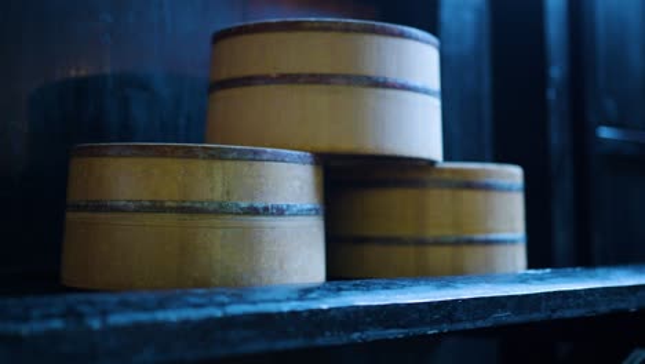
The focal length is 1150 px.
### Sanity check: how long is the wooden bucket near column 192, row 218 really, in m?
Roughly 0.223m

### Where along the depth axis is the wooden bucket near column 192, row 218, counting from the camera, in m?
Roughly 0.999m

